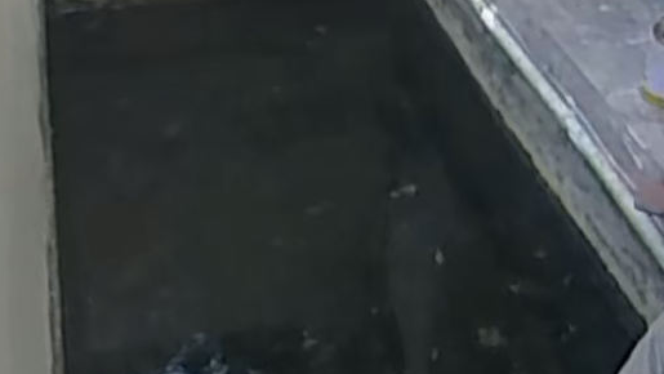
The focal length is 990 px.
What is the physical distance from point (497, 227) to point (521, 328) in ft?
0.94

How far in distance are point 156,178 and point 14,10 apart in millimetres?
491

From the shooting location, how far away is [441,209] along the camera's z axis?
2.09m

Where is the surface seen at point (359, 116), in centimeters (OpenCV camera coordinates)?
(6.6, -17.0, 240.9)

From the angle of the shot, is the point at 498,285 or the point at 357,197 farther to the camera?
the point at 357,197

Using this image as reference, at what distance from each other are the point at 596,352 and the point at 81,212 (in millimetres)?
1048

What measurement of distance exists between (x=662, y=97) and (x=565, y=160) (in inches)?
11.98

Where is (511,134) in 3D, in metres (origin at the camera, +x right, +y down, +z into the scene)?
(0.420, -0.122, 2.305)

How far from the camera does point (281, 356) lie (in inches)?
69.10

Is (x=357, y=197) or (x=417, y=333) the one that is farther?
(x=357, y=197)

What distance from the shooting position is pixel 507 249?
2004mm

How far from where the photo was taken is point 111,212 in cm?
205.5

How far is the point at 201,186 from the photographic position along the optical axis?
85.19 inches

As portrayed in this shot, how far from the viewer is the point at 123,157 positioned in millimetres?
2220

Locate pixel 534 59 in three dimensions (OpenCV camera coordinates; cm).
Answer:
(41.2, -25.9, 199.8)

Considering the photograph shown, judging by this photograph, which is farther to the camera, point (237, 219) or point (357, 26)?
point (357, 26)

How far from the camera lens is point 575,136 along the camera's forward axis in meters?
1.89

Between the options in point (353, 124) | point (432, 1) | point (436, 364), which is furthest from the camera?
point (432, 1)

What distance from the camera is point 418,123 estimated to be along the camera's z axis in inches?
93.55

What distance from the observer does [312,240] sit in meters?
2.03

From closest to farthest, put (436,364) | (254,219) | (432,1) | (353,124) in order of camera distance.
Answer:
(436,364), (254,219), (353,124), (432,1)

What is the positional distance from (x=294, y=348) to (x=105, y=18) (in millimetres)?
1217

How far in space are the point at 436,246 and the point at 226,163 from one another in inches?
20.90
